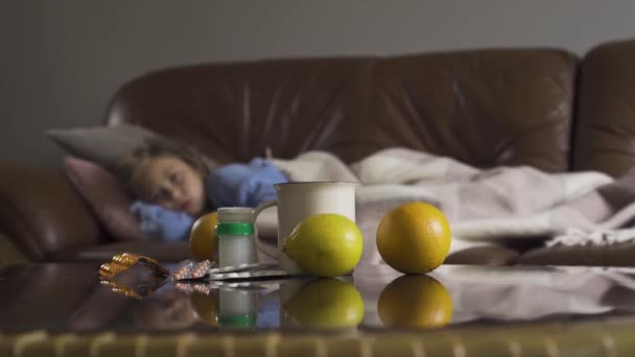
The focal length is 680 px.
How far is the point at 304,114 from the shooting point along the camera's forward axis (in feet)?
7.38

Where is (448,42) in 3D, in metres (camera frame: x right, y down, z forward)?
(0.49, -0.51, 2.54)

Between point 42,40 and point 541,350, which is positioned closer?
point 541,350

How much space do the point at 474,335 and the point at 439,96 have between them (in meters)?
1.82

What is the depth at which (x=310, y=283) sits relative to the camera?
0.73 m

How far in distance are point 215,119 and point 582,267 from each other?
1.57 m

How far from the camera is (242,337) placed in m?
0.39

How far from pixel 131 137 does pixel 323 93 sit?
0.64 metres

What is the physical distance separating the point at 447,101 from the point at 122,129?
1.05 meters

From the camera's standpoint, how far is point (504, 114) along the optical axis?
2068 millimetres

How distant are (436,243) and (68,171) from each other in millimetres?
1487

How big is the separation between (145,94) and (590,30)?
1.60 m

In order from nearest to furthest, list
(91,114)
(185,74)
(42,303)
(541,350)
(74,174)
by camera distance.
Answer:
(541,350), (42,303), (74,174), (185,74), (91,114)

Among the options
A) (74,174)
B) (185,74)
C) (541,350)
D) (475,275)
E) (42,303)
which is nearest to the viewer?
(541,350)

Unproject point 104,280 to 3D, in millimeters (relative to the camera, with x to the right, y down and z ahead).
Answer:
(-262, 125, 833)

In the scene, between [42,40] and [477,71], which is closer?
[477,71]

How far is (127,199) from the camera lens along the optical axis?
6.68ft

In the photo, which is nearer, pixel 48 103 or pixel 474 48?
pixel 474 48

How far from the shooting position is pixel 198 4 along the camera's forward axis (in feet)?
9.12

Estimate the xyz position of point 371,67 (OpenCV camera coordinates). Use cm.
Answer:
(18, -37, 226)

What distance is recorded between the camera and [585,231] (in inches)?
63.3

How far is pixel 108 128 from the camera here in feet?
7.15

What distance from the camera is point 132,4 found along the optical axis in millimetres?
2838
